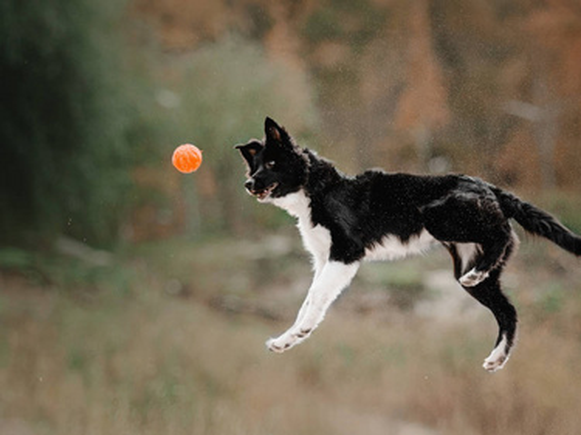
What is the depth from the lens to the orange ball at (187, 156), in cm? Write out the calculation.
Edges: (171, 158), (202, 158)
Real size parallel to the image plane ≈ 7.3 cm
Size in the image = 202 − 171 = 31 px
Focal length ≈ 4780 px
Distance from the camera = focal length × real size ÷ size in the image = 4780 × 7.3 ÷ 31 = 1125.6 cm
